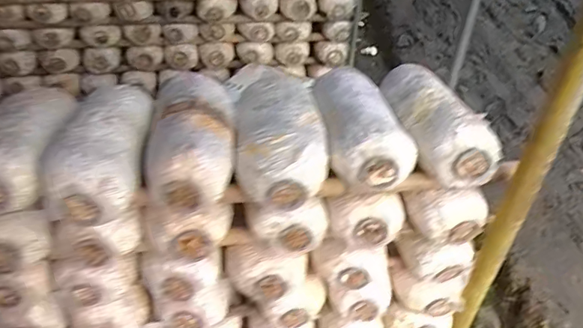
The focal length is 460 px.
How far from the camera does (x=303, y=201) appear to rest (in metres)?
0.78

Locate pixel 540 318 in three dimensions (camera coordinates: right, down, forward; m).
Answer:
(0.803, 0.499, 1.489)

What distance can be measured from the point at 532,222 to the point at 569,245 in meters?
0.18

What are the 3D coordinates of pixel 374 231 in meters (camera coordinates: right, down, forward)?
(0.158, 0.128, 0.881)

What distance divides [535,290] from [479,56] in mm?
1557

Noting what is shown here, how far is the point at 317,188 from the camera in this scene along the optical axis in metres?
0.82

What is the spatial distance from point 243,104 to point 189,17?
1090 mm

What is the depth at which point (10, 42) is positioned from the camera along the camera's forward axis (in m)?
1.78

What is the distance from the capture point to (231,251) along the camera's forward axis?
96.1 centimetres

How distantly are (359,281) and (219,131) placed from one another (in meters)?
0.43

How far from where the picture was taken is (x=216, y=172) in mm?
742

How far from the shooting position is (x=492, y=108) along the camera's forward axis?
2.36m

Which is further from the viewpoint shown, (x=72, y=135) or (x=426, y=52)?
(x=426, y=52)

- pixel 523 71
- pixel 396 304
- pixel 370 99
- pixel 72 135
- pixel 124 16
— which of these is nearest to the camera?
pixel 72 135

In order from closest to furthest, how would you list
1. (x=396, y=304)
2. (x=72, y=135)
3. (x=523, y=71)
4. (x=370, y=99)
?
(x=72, y=135) → (x=370, y=99) → (x=396, y=304) → (x=523, y=71)

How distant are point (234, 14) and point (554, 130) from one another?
1439mm

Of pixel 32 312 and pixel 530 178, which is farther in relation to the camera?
pixel 32 312

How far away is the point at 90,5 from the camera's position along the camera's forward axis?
1690 millimetres

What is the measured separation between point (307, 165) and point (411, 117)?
9.99 inches

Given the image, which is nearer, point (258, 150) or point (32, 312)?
point (258, 150)

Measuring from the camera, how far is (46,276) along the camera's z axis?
93.1 cm

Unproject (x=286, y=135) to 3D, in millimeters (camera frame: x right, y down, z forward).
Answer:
(-8, -49, 805)

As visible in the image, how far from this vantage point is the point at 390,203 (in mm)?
876
